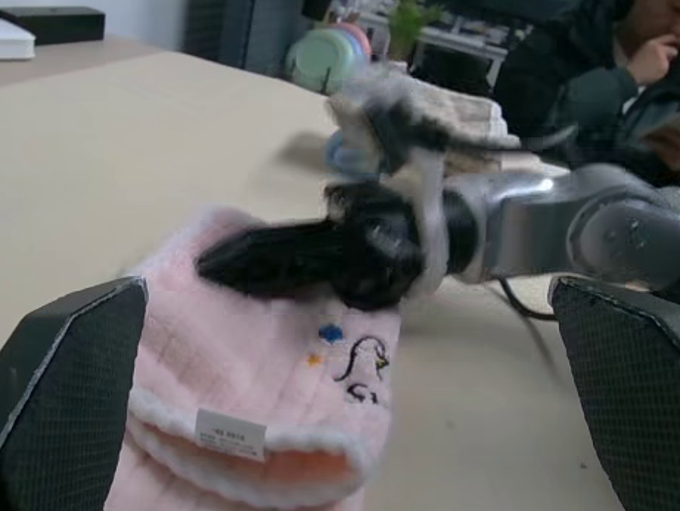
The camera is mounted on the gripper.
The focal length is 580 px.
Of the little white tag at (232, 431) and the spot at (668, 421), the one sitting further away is the little white tag at (232, 431).
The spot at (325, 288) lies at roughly thirty centimetres from the camera.
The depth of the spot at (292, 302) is twenty-nine centimetres.
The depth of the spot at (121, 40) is eighty-four centimetres.
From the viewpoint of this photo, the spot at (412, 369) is thirty centimetres away.
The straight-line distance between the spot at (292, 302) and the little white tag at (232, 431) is ten centimetres.
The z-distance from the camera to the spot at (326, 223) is thirty centimetres.
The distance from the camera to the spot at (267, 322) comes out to twenty-seven centimetres.
